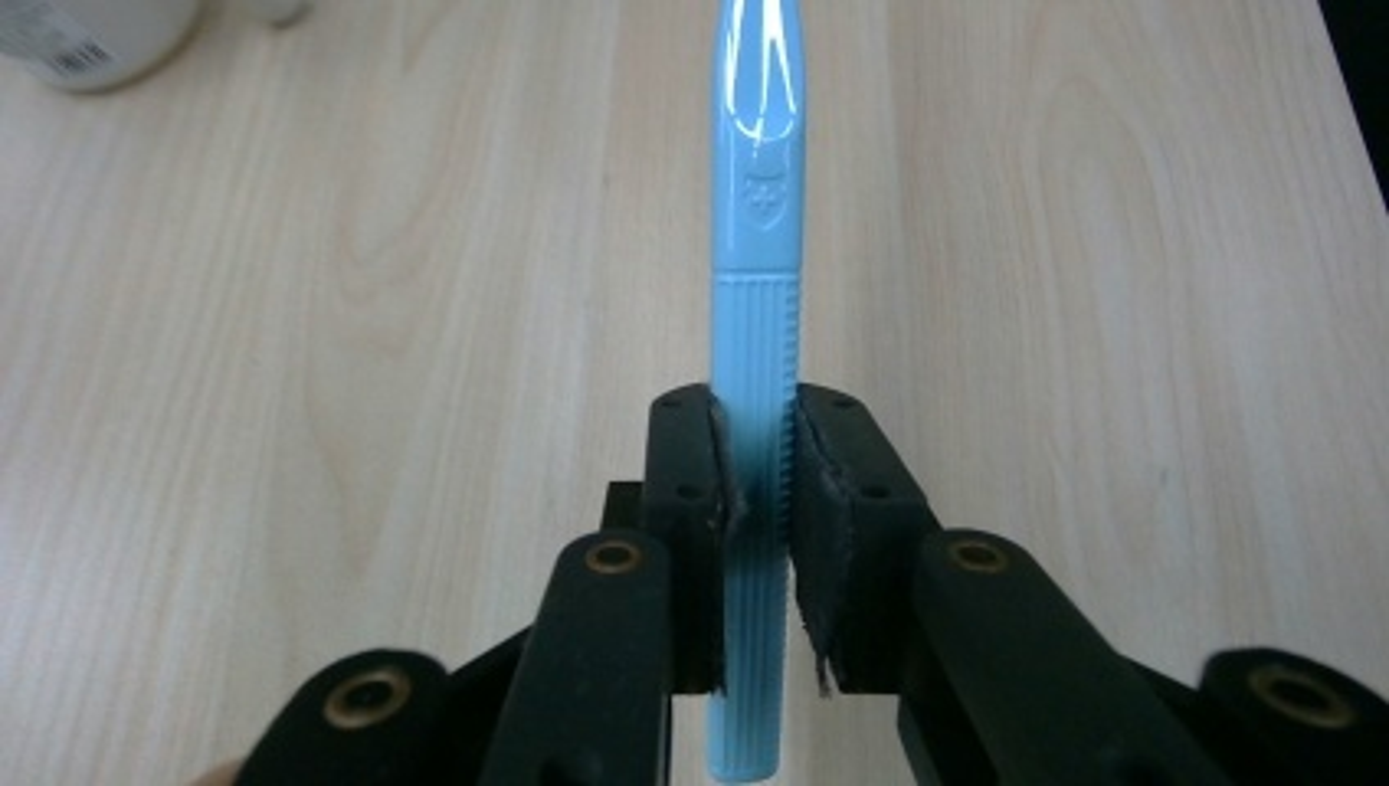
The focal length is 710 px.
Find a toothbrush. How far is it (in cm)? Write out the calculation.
Location: (755, 247)
Edge pixels: (710, 392), (792, 393)
Size in the image = √((792 − 710)² + (393 − 392)²) = 82 px
Actual size ≈ 1.0 cm
Distance from the camera = focal length × actual size / size in the image = 710 × 1.0 / 82 = 8.7 cm
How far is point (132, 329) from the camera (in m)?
0.21
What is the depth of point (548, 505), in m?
0.17
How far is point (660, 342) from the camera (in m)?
0.18
